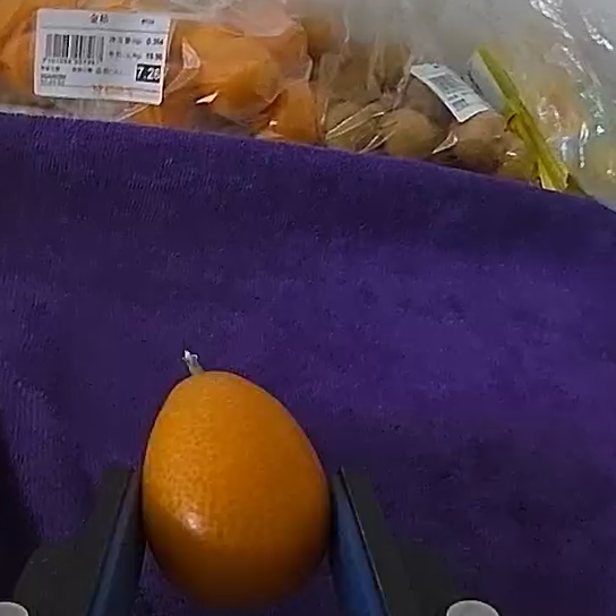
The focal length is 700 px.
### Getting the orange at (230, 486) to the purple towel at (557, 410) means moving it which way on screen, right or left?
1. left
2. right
2. right

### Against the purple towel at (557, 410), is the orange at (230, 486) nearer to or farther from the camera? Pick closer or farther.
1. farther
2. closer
2. closer

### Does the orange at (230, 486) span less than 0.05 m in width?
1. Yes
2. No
1. Yes

